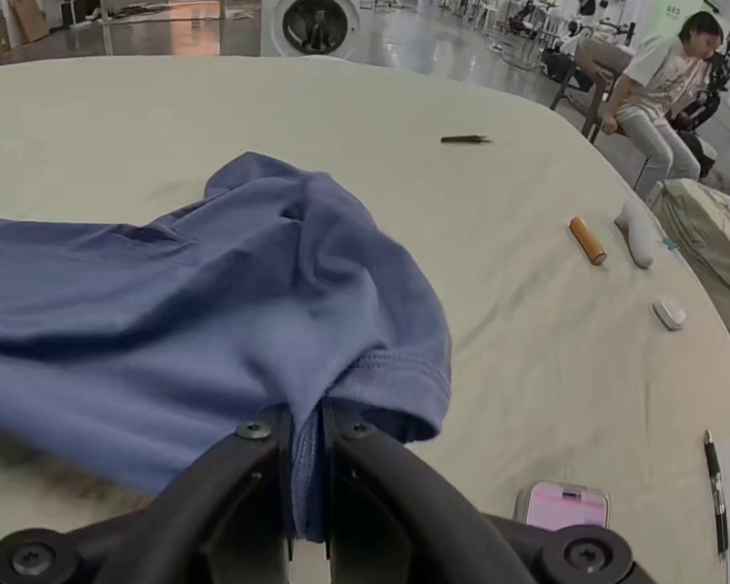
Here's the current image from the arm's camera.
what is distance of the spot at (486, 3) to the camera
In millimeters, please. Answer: 5595
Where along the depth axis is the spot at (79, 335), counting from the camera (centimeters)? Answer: 20.3
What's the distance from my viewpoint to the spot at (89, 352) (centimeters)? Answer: 20.8
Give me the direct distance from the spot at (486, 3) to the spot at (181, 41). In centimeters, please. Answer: 592.4
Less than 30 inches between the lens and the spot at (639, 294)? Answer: Yes.
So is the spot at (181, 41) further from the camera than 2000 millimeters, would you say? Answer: Yes.
